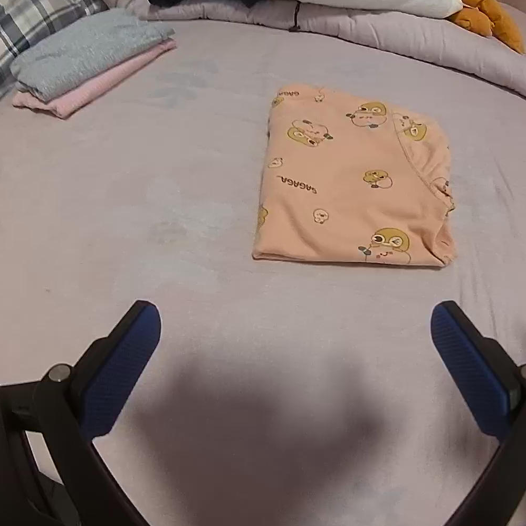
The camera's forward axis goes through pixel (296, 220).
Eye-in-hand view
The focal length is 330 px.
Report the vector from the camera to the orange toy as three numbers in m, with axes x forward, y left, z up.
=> 0.616, -0.478, 0.511
